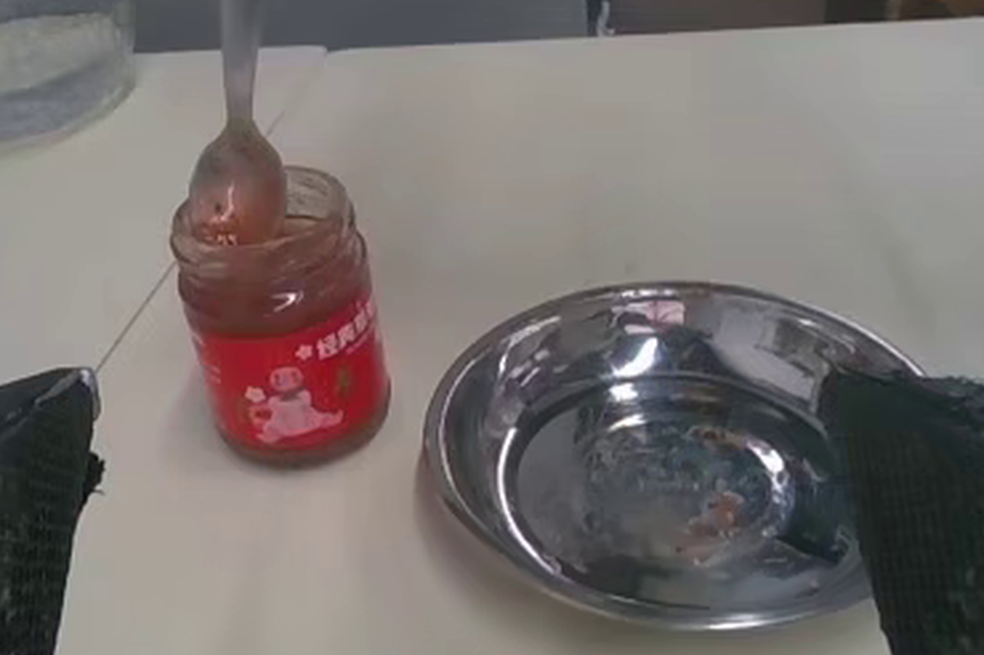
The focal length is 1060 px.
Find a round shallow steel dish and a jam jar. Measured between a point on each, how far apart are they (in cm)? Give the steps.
Round shallow steel dish: pixel (626, 435), depth ≈ 31.0 cm
Jam jar: pixel (283, 307), depth ≈ 29.3 cm
Difference in the image plane ≈ 10.6 cm
Depth difference = 31.0 − 29.3 = 1.7 cm
Straight-line distance = √(difference in the image plane² + depth difference²) = √(10.6² + 1.7²) = 10.7 cm
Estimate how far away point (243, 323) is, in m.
0.295
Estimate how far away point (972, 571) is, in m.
0.077
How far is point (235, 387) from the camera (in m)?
0.309
